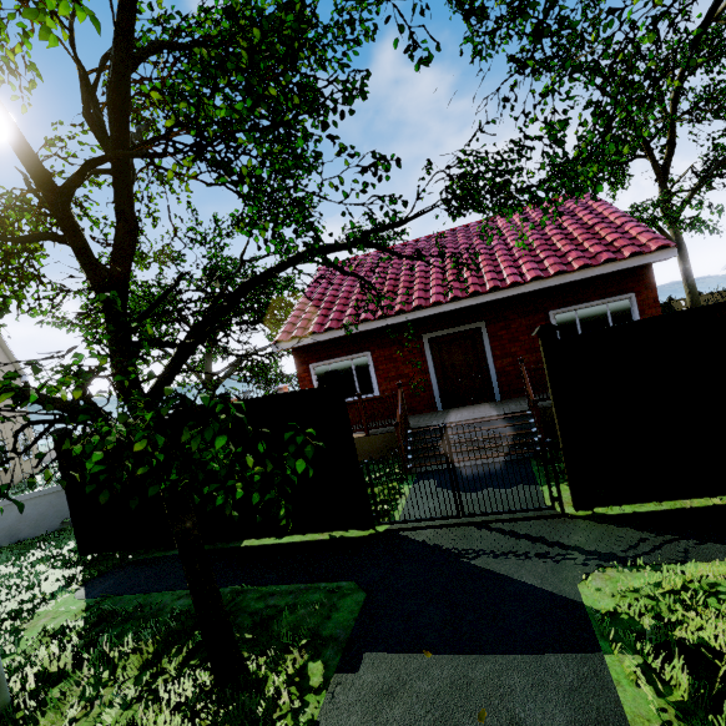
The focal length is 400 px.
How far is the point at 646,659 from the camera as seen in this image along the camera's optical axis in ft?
9.94

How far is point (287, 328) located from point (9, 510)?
8.79 meters

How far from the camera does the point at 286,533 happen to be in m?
6.74

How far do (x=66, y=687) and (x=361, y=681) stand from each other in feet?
11.0

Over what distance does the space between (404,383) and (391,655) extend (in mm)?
8342

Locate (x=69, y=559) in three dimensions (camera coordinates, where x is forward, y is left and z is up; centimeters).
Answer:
(807, 589, -395)

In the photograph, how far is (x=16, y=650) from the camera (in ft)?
17.3

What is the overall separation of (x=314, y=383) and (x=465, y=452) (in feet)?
18.2

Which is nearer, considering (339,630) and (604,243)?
(339,630)

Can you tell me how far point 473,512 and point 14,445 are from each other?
5.77 metres

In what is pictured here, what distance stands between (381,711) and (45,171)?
4928 mm

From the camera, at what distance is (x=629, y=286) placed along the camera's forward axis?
990 cm

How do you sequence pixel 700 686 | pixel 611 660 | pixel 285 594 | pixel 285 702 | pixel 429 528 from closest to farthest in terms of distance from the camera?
1. pixel 700 686
2. pixel 611 660
3. pixel 285 702
4. pixel 285 594
5. pixel 429 528

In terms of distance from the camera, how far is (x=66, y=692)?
4.22 metres

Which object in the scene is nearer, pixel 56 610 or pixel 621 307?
pixel 56 610

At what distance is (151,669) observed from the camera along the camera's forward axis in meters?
4.27

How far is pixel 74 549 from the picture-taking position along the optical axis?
882cm

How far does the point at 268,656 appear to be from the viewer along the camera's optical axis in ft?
13.3

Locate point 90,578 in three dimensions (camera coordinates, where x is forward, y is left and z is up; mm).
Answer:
(7132, 4841, -3835)

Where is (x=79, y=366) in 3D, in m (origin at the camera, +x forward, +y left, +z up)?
(2.31, 1.62, -0.02)

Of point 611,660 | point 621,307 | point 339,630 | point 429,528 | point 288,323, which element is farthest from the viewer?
point 288,323

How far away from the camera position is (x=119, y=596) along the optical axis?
615 centimetres
